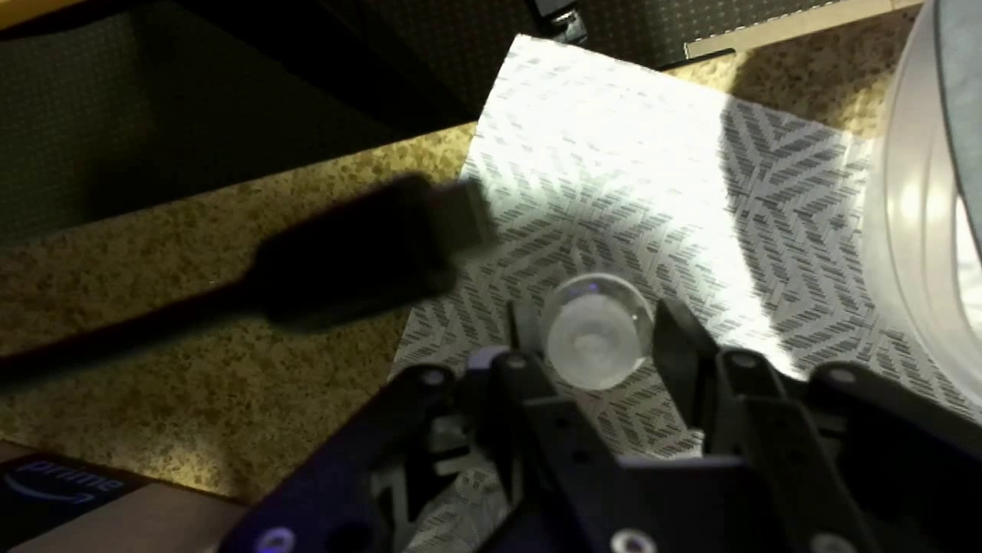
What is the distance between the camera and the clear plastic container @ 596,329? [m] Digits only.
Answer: 0.162
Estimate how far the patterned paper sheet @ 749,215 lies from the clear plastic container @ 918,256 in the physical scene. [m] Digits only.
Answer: 0.082
